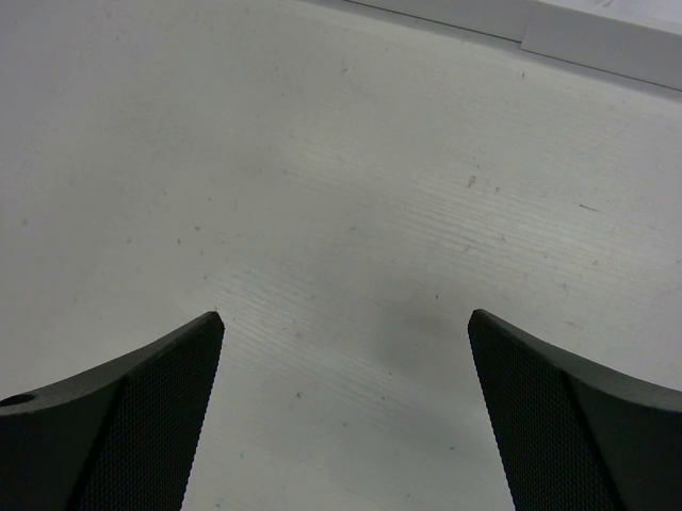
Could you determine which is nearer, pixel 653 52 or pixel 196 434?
pixel 196 434

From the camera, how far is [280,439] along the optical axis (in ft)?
0.83

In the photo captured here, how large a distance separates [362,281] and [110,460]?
17.6 centimetres

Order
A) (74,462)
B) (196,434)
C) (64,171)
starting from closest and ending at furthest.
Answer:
(74,462) → (196,434) → (64,171)

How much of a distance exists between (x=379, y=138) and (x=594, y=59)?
11.8cm

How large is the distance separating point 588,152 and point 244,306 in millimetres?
215

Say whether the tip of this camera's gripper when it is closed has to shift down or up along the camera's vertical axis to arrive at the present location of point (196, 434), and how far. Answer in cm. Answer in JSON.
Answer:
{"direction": "down", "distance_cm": 3.4}

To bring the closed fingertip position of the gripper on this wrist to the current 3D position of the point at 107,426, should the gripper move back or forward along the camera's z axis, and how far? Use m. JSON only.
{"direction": "back", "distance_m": 0.070}

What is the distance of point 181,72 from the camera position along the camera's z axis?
0.27 m

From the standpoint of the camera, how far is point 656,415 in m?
0.06

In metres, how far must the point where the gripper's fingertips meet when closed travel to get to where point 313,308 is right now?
0.10

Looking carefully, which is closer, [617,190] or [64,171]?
[617,190]

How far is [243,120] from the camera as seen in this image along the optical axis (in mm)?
263

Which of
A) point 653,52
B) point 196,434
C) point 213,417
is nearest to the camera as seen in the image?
point 196,434

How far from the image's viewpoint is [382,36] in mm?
246

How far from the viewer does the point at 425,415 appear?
23.7cm

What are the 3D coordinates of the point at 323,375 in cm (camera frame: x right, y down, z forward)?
(-1.5, 6.7, 25.0)

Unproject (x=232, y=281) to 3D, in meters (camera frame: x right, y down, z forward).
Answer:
(-0.073, 0.012, 0.262)

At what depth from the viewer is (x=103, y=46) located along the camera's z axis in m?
0.28

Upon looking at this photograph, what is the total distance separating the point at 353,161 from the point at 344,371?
12.4cm

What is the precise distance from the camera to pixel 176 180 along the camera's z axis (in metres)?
0.27

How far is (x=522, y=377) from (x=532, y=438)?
0.01 m

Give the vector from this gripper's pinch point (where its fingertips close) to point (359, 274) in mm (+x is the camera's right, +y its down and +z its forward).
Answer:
(7, -11, 97)

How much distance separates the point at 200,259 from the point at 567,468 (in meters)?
0.23

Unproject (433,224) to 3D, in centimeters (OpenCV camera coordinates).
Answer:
(4.8, -2.2, 23.9)

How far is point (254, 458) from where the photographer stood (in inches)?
10.11
